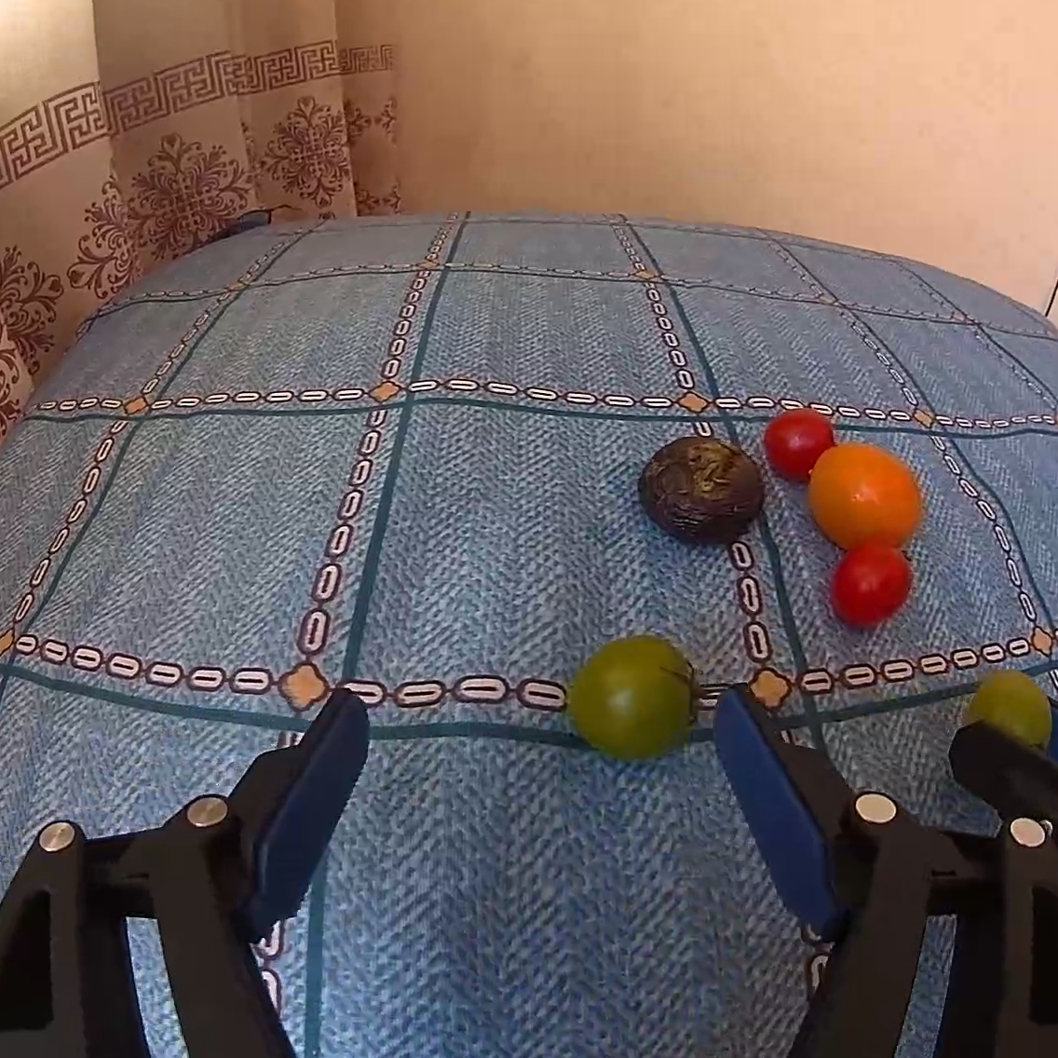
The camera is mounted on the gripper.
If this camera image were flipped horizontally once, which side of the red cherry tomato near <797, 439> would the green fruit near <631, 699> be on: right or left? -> right
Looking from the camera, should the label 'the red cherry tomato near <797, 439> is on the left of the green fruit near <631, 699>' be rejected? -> yes
